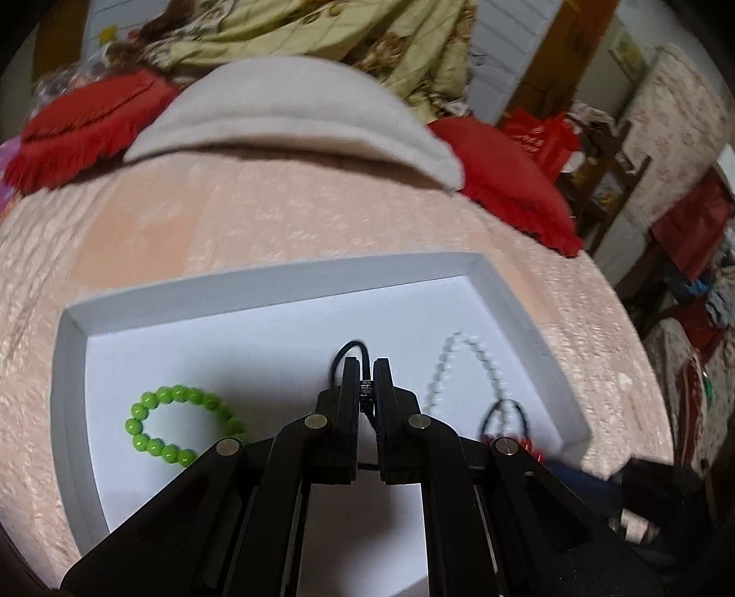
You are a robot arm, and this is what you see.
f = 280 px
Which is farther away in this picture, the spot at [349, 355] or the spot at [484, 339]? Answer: The spot at [484, 339]
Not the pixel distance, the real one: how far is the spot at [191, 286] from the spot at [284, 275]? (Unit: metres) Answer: 0.057 metres
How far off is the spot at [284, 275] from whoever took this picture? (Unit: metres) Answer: 0.168 metres
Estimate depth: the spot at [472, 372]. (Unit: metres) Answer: 0.200 metres
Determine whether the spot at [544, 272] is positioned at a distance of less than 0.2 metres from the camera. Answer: No
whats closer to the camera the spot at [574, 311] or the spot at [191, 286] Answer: The spot at [191, 286]
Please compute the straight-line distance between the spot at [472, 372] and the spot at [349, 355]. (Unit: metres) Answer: 0.096 metres
